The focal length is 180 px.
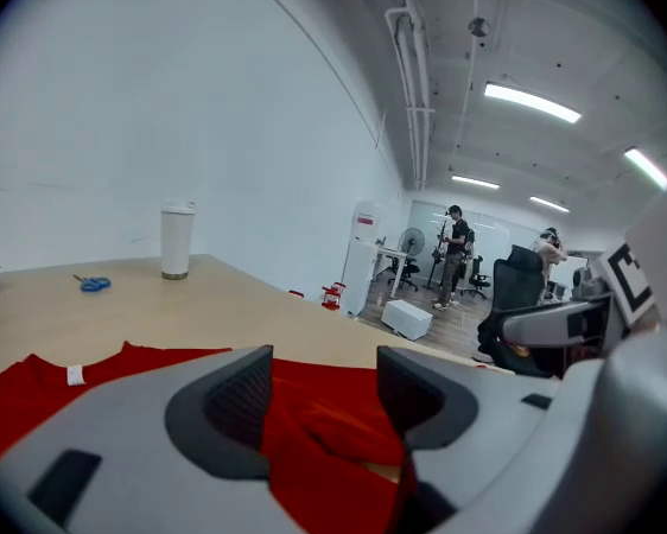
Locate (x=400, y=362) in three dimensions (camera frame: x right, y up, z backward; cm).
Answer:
(3.0, -4.2, -7.2)

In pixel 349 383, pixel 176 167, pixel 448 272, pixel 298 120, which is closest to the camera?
pixel 349 383

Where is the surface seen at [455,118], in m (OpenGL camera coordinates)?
(2.441, 2.907, -2.522)

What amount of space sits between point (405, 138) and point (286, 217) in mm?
3292

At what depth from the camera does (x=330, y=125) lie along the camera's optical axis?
1.11 meters

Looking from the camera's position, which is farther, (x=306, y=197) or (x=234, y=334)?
(x=306, y=197)

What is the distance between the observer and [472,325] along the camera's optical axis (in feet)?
7.39

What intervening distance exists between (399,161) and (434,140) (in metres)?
1.43

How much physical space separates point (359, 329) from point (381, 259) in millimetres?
3668

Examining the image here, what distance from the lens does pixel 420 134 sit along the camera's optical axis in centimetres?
235.3

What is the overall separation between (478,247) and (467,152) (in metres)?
2.47

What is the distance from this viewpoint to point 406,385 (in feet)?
0.21

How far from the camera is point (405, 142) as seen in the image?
2.99m

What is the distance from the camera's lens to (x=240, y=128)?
22.84 inches

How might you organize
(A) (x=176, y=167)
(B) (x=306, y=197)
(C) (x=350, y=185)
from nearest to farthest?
(A) (x=176, y=167), (B) (x=306, y=197), (C) (x=350, y=185)

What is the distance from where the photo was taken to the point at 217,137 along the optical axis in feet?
1.69

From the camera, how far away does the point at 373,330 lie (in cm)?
36.1

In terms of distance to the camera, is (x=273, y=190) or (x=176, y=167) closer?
(x=176, y=167)

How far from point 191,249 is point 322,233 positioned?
3.301 ft

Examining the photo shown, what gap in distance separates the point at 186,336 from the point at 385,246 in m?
3.35

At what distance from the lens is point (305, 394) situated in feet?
0.52

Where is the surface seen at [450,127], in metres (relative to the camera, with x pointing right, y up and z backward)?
(2.541, 2.955, -2.865)

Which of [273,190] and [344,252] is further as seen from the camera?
[344,252]
